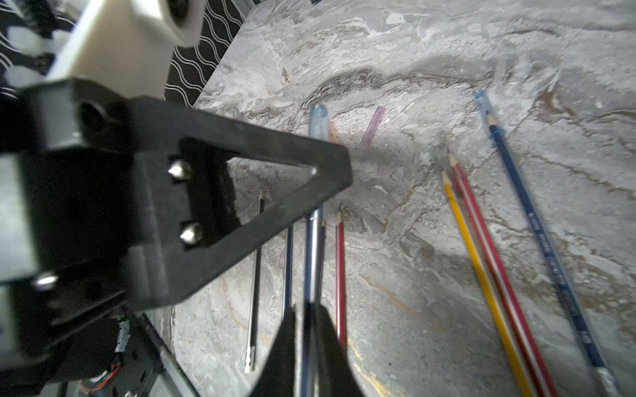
Does the TCP fall short of the blue pencil at pixel <570, 309> after 0.04m along its heading? Write 1 for yes and 0 for no.
0

To get my fingers lined up with the blue pencil at pixel <570, 309>, which way and how far do I move sideways?
Right by 0.147m

